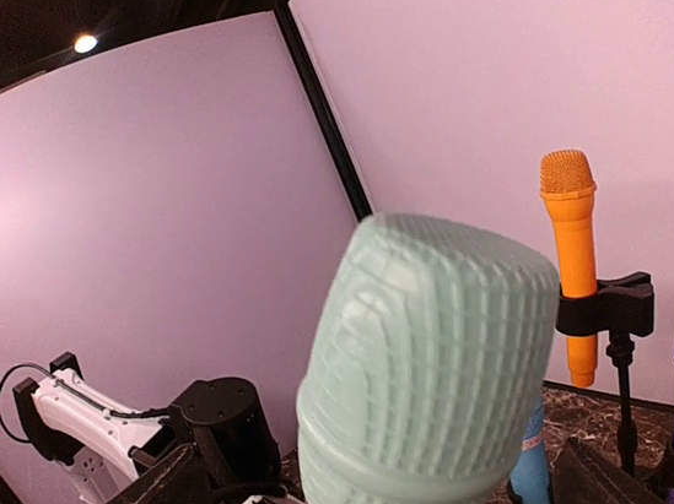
**Question:** Which way should the stand at 620,309 slide to get closer to the centre of the photo, left or right? Format: JSON
**Answer:** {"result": "left"}

**Question:** If the photo were flipped vertically, which side would the mic at 569,187 be on, left or right? Format: JSON
**Answer:** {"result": "right"}

